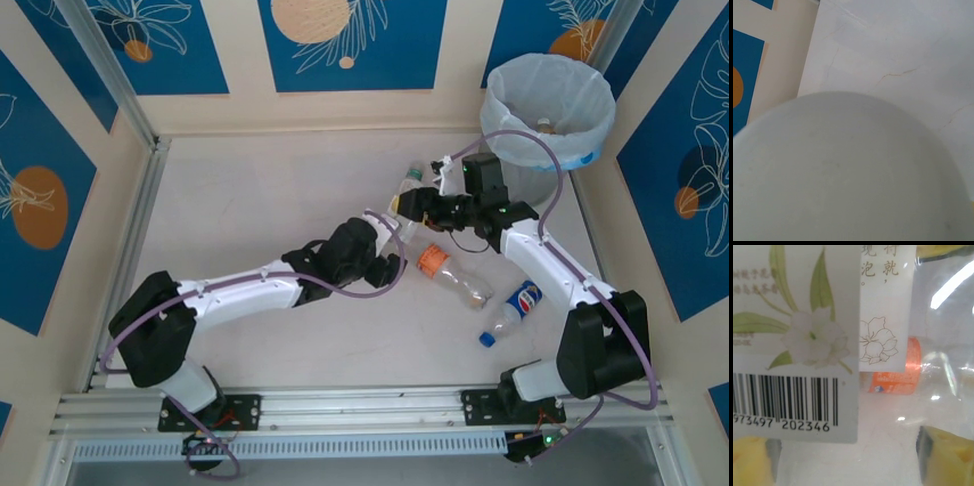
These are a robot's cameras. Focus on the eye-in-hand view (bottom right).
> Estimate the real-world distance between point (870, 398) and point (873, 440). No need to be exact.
0.05 m.
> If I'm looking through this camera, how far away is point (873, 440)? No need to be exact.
0.23 m.
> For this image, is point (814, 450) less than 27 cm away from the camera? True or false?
True.
